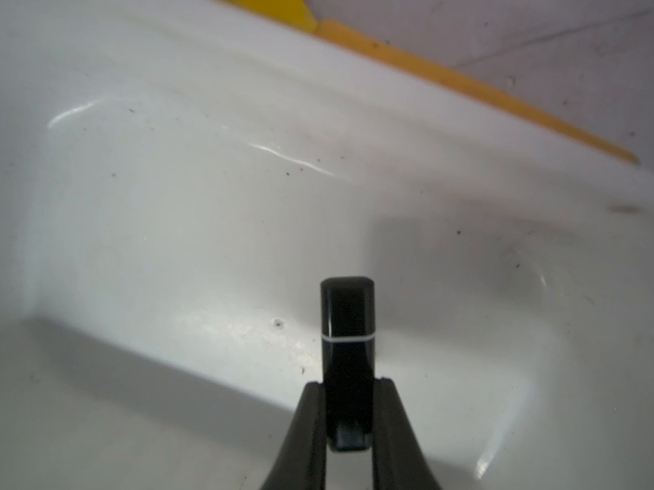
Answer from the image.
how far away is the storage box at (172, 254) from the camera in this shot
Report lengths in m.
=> about 0.121 m
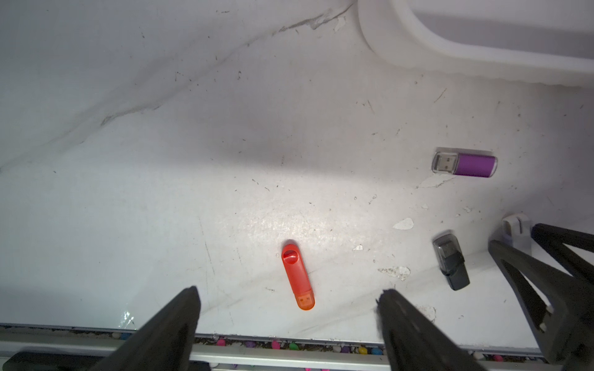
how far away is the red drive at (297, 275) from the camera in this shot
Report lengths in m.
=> about 0.190 m
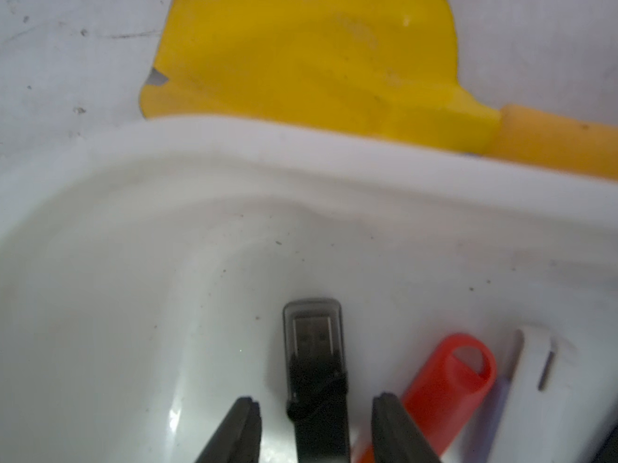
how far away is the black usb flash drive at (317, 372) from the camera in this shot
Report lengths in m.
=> about 0.099 m
